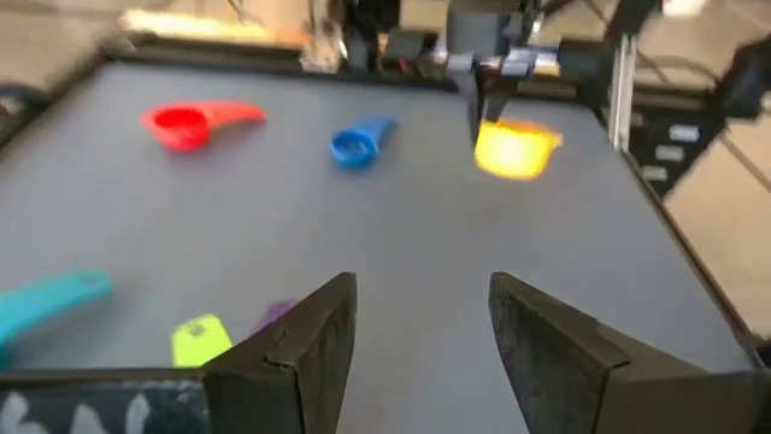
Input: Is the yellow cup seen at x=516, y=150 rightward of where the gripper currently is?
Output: Yes.
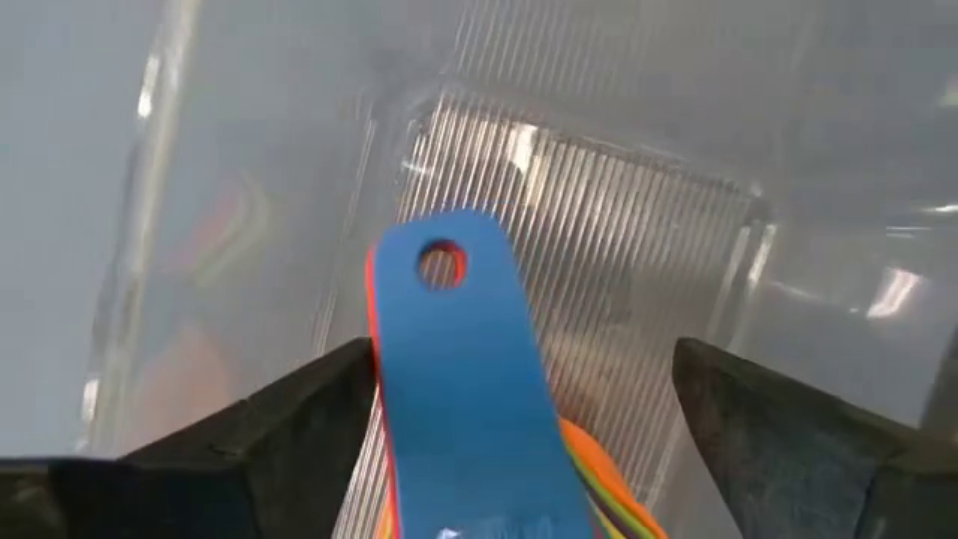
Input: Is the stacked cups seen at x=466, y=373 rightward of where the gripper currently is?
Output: No.
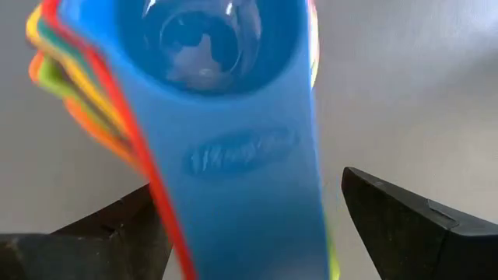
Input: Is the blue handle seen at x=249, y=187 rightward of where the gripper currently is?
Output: No.
